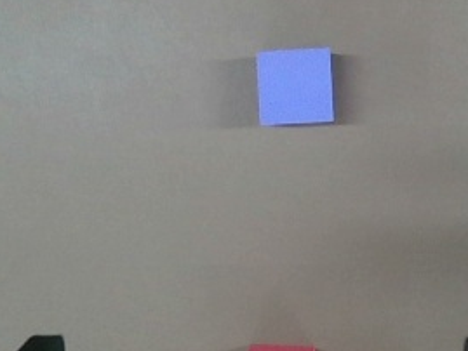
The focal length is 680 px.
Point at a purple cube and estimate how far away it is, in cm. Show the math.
Pixel: (294, 79)
Edges: (293, 49), (297, 123)
Size in pixels = sqrt((297 - 293)^2 + (123 - 49)^2) = 74 px
Actual size ≈ 6.1 cm
Distance = focal length * actual size / size in pixels = 680 * 6.1 / 74 = 56.1 cm
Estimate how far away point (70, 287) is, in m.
0.62
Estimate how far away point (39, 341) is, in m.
0.15
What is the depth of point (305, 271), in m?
0.62
